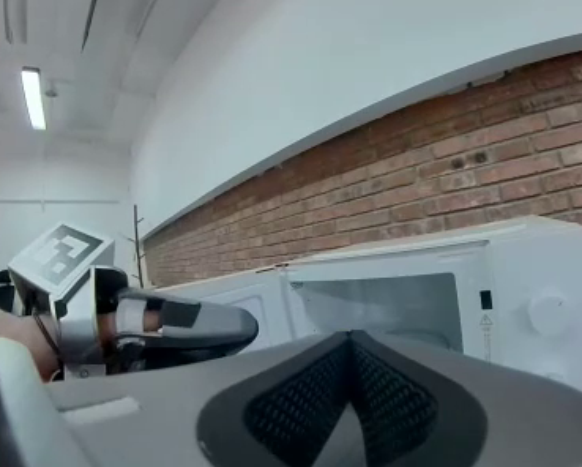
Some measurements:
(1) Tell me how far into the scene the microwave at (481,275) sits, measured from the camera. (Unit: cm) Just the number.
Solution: 19.1
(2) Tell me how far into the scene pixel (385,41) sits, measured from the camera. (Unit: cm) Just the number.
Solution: 56.2
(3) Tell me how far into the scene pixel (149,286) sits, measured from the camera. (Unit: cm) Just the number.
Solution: 380.6
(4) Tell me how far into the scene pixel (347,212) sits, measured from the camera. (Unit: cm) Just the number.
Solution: 87.1
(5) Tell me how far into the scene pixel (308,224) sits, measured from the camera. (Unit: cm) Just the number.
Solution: 103.3
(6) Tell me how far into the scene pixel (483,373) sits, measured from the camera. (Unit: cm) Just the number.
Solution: 5.6
